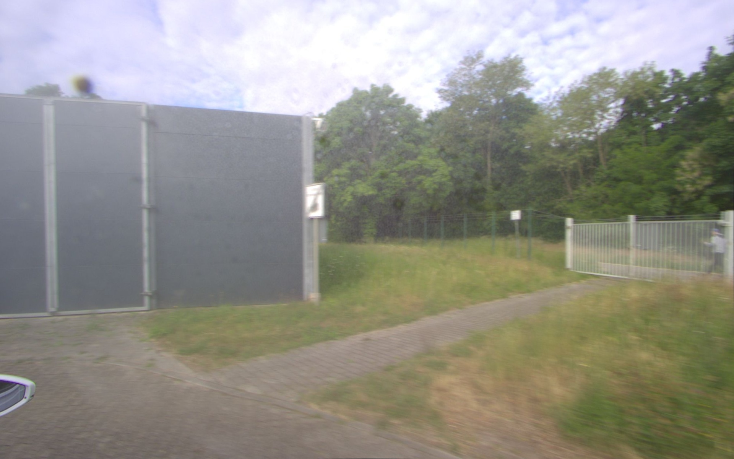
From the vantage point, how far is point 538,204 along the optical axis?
1240 inches

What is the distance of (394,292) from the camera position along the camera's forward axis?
7.98 meters

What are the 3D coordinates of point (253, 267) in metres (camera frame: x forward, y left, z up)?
(7.51, 2.29, -0.60)

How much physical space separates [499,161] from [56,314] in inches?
1650

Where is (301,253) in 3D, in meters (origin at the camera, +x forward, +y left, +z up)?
(7.72, 1.36, -0.34)

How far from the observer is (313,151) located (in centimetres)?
778

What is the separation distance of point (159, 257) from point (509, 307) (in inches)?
275

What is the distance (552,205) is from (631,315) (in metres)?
29.0

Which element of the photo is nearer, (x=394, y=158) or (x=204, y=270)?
(x=204, y=270)

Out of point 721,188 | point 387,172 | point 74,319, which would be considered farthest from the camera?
point 387,172

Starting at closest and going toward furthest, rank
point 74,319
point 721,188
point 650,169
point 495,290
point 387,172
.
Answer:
point 74,319
point 495,290
point 721,188
point 650,169
point 387,172

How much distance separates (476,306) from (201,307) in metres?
5.50

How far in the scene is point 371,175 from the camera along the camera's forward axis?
31.7m

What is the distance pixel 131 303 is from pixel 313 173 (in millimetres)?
4130

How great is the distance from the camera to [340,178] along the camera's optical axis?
93.1 feet

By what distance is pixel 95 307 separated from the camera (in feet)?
22.2

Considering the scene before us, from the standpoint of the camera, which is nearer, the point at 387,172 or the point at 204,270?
the point at 204,270

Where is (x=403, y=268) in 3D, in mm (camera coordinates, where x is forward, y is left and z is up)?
(9345, -887, -773)

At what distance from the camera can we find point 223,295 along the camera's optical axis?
6.67 meters

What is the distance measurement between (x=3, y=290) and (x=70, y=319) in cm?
127

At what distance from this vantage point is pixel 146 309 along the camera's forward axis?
6.96 meters

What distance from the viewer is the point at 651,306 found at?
5476 millimetres
